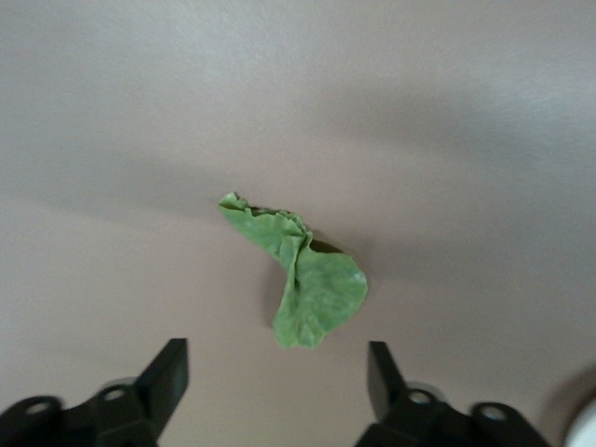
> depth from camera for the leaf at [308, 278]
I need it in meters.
I'd say 0.297 metres.
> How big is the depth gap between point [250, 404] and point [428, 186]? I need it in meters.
Around 0.102 metres deeper.
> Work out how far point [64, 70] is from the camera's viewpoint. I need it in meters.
0.257 metres from the camera.
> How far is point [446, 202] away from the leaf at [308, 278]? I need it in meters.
The distance is about 0.122 metres.
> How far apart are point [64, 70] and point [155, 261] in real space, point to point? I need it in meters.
Looks like 0.158 metres.
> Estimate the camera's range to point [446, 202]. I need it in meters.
Around 0.268 metres.
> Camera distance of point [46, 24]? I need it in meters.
Roughly 0.246 metres from the viewpoint.
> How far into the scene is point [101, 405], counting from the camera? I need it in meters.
0.107 metres from the camera.
